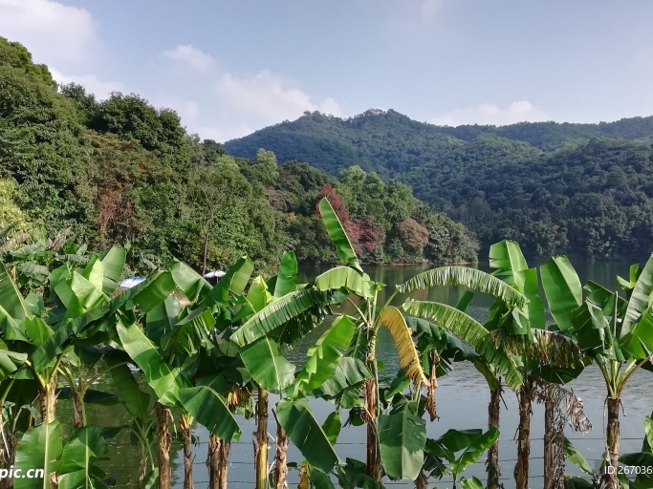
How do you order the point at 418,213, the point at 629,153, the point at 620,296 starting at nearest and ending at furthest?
the point at 620,296, the point at 418,213, the point at 629,153

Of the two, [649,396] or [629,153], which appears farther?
[629,153]

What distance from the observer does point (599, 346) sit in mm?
5498

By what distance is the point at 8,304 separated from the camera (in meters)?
5.32

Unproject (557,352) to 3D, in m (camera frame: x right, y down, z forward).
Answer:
(1.89, 0.89, 5.47)

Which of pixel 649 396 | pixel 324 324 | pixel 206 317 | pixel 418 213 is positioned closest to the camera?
pixel 206 317

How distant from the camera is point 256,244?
1247 inches

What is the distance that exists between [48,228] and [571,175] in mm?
64414

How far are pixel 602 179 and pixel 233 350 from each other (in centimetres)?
7232

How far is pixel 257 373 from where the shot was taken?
4774 millimetres

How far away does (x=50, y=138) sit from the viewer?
25677mm

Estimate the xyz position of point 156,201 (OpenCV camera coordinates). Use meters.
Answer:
(-7.11, -1.78, 28.03)

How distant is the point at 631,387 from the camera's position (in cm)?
1541

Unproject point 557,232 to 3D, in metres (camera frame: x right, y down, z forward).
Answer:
(23.03, -1.19, 66.51)

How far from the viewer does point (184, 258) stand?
90.7ft

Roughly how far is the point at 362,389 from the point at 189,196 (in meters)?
25.4

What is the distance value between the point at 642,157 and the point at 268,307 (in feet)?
252

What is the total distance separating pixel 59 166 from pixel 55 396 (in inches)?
815

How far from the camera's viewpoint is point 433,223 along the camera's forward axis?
57.8m

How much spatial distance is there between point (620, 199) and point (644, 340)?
68729 mm

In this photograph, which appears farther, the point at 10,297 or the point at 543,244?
the point at 543,244

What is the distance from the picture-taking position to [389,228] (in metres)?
54.0

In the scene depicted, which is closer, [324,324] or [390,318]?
[390,318]
